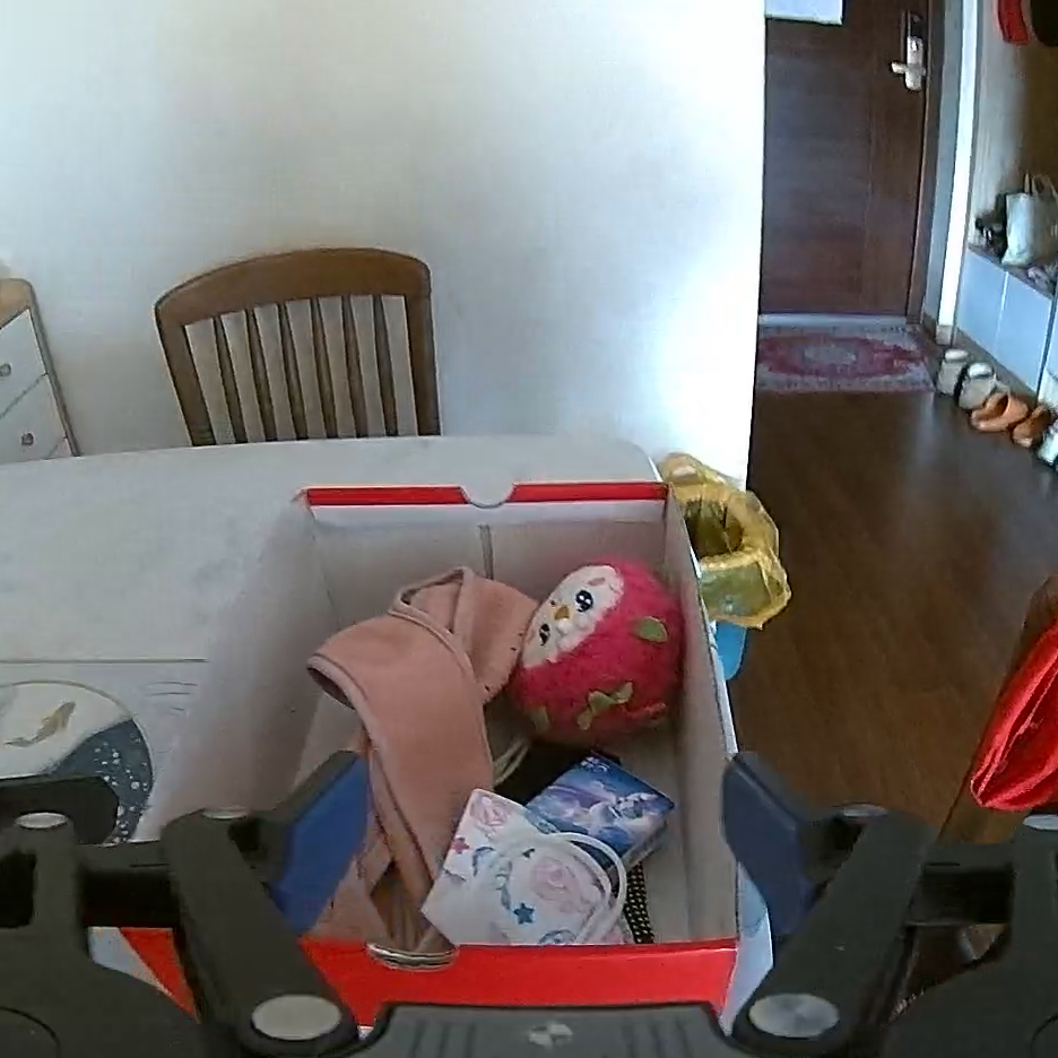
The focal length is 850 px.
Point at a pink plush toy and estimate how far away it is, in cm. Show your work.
Location: (601, 651)
Opposite edges: (573, 744), (636, 563)
Span in pixels = √((636 - 573)² + (744 - 563)²) = 192 px
Actual span ≈ 9.3 cm
Distance from the camera = focal length · actual span / span in pixels = 850 · 9.3 / 192 = 41.2 cm
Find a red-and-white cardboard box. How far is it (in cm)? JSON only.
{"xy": [344, 549], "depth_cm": 48.3}
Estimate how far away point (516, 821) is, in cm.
33.6
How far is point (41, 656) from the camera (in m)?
0.515
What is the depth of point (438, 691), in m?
0.359
